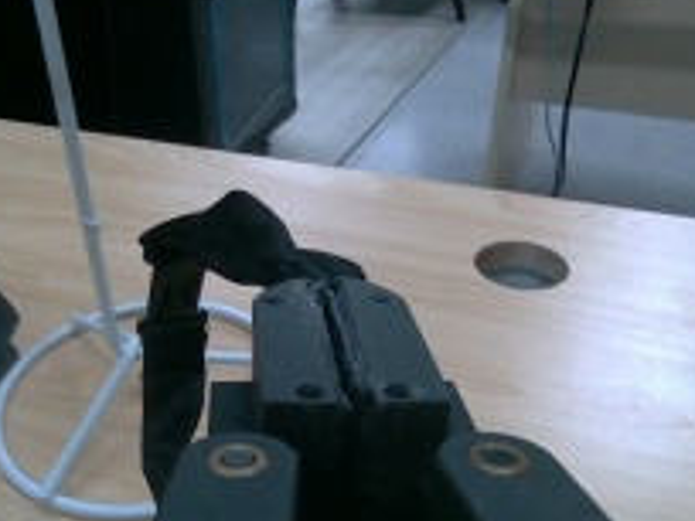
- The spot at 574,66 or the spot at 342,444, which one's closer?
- the spot at 342,444
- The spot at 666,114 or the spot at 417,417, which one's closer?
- the spot at 417,417
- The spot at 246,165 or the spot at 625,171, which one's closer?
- the spot at 246,165
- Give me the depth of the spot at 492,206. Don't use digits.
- forty-eight centimetres
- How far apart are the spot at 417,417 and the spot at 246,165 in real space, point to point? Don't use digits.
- forty-six centimetres
